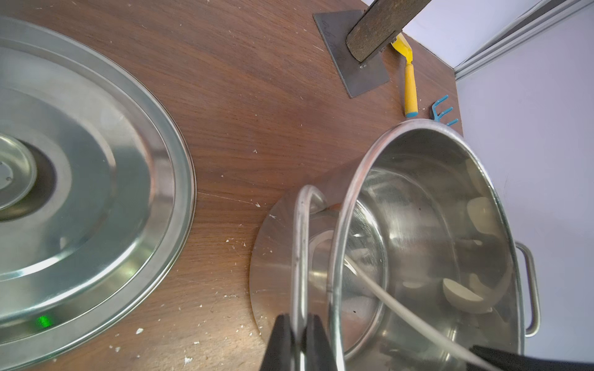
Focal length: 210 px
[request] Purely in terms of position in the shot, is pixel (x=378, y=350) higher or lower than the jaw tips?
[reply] Lower
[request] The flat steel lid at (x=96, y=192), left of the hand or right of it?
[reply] Left
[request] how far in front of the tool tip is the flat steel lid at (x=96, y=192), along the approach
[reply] 10.7 centimetres
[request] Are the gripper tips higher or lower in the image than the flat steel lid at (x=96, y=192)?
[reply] Lower
